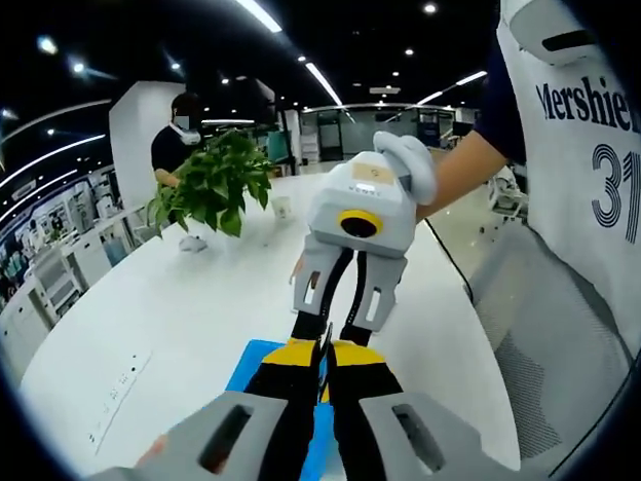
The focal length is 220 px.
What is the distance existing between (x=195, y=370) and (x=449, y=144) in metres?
5.975

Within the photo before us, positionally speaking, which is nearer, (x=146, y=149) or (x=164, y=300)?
(x=164, y=300)

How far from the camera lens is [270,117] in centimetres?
170.4

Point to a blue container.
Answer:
(250,370)

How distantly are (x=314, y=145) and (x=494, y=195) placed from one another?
511.1 cm

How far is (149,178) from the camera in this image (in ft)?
7.462

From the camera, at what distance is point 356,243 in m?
0.157

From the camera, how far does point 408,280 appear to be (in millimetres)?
407

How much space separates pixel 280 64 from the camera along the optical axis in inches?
114.38

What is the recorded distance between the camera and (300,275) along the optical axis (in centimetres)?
17.4

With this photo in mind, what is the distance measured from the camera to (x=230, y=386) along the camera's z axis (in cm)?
19.0

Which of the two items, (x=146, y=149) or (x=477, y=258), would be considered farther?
(x=146, y=149)

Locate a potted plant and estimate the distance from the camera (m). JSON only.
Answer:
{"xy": [214, 185], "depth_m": 0.449}

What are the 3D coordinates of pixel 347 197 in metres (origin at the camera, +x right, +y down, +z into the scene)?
(0.015, -0.024, 0.120)

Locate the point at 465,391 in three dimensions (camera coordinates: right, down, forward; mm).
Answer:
(187, 193, 178)

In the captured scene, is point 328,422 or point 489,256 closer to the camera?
point 328,422

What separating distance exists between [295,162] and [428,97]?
5.218 meters

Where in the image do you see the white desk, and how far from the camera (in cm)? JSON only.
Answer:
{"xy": [195, 305], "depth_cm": 39.7}

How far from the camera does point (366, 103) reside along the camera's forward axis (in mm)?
5111

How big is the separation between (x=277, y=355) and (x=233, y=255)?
0.547 meters
